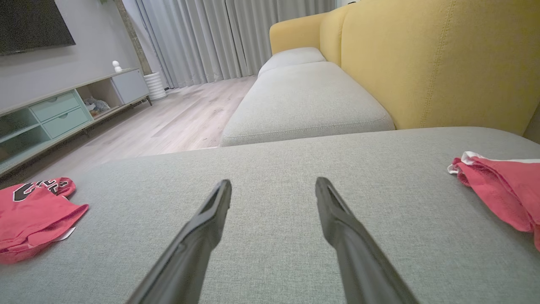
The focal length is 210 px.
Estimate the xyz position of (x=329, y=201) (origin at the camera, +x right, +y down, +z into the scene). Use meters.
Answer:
(0.027, 0.014, 0.094)

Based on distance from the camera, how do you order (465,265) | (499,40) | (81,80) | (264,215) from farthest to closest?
1. (81,80)
2. (499,40)
3. (264,215)
4. (465,265)

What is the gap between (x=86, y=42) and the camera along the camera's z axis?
2.36 metres

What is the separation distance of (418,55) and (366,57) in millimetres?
426

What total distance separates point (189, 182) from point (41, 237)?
0.841 ft

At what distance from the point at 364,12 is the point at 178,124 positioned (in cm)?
174.3

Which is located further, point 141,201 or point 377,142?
point 377,142

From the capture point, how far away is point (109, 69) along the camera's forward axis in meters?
2.64

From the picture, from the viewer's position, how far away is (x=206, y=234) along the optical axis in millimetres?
81

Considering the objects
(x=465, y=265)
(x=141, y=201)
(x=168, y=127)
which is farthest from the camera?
(x=168, y=127)

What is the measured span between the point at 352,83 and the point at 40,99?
2361mm

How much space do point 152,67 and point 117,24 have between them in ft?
2.27

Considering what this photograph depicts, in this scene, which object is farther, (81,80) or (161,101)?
(161,101)

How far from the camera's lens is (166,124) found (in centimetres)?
208.4

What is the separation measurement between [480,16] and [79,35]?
11.358ft

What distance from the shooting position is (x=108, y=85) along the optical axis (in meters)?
2.36

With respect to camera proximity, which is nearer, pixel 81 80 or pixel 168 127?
pixel 168 127

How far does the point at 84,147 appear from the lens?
6.354ft

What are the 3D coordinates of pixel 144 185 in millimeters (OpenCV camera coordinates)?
(-258, 32, 422)

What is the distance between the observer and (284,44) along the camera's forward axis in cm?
269.9

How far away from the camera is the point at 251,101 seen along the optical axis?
88.5 centimetres

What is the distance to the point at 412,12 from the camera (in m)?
0.53

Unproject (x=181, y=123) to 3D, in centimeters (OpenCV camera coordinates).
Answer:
(-87.4, -45.3, 203.0)
